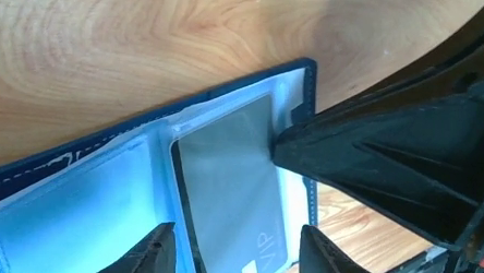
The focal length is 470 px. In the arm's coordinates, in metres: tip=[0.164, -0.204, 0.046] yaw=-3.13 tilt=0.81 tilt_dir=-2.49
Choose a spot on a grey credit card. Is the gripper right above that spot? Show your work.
Grey credit card: pixel (220, 156)
Going straight down, the gripper lands at: (183, 198)
Offset right in the image ≈ 0.019 m
Offset up in the image ≈ 0.011 m
Image right, in the arm's axes = (cos(yaw), sin(yaw)) = (cos(-3.13), sin(-3.13)) = (-1.000, -0.012)
Image up, in the arm's axes = (-sin(yaw), cos(yaw)) = (0.012, -1.000)
Move = offset right × image right + offset up × image up = 0.019 × (-1.000, -0.012) + 0.011 × (0.012, -1.000) = (-0.019, -0.011) m
New position = tip + move = (0.164, -0.204) + (-0.019, -0.011) = (0.145, -0.215) m
Length of the move = √((-0.019)² + (-0.011)²) = 0.022 m
Lined up (within 0.02 m)? 0.022 ≥ 0.02, so no
